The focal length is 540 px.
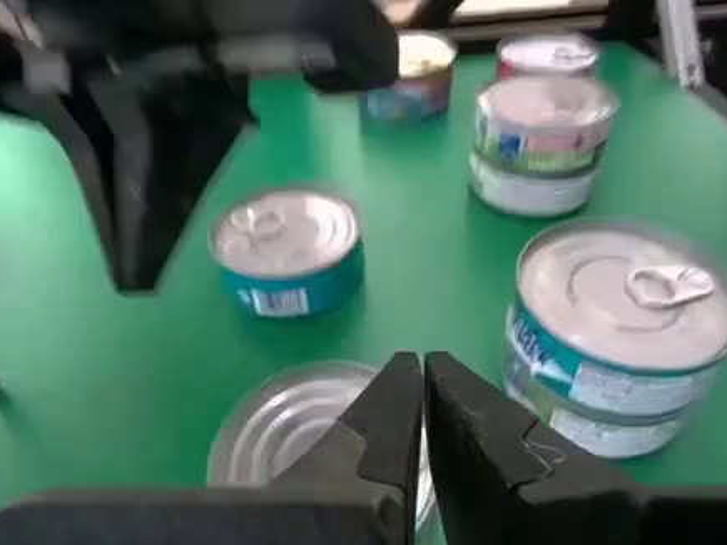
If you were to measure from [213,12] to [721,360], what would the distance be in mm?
200

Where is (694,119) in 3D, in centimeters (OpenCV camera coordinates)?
(26.7, -12.3, 43.0)

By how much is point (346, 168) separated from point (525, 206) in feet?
0.446

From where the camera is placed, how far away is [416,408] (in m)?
0.078

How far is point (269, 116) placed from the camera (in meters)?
0.470

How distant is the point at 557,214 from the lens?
13.49 inches

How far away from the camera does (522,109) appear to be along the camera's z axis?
0.323m

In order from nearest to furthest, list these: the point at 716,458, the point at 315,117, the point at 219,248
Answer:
the point at 716,458 → the point at 219,248 → the point at 315,117

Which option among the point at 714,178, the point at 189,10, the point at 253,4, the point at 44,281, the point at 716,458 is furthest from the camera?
the point at 714,178

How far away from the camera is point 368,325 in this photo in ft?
0.949

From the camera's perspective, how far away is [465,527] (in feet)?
0.247

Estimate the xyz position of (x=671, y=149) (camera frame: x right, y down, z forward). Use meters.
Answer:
(0.231, -0.092, 0.400)

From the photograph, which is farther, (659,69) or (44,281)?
(659,69)

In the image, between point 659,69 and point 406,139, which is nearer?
point 406,139

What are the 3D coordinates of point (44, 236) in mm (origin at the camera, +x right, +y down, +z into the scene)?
(-213, -24, 363)

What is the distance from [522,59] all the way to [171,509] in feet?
1.597

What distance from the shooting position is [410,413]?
75 mm

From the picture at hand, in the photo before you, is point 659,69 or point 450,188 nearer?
point 450,188

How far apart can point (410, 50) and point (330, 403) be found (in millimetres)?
342

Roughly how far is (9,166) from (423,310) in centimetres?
35.8

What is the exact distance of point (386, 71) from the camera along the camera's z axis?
0.178 m

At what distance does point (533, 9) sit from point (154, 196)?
1.768 feet

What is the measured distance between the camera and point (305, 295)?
0.287 meters
